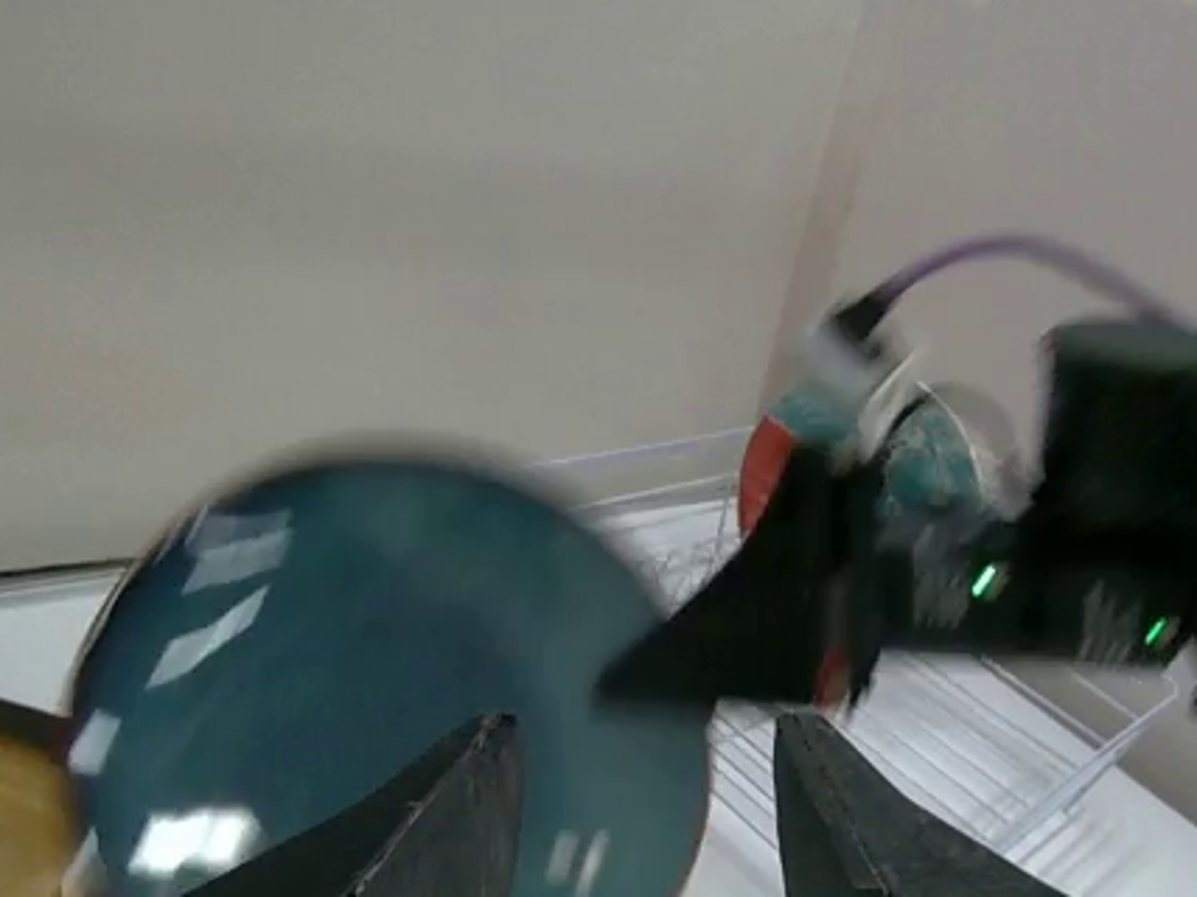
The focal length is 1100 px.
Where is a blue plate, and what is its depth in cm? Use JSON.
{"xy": [346, 609], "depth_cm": 37.8}
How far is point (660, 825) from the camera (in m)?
0.39
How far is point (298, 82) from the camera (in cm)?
65.5
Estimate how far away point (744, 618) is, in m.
0.39
